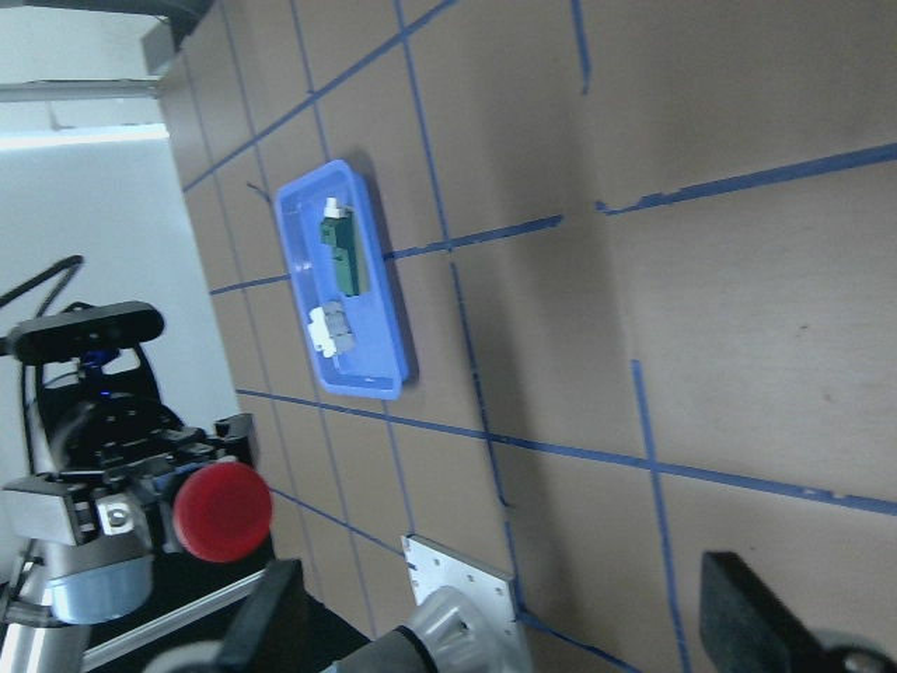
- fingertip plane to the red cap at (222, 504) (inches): 6.9
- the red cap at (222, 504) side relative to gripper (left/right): left
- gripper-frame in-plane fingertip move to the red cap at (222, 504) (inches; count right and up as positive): (-5.2, -1.9)
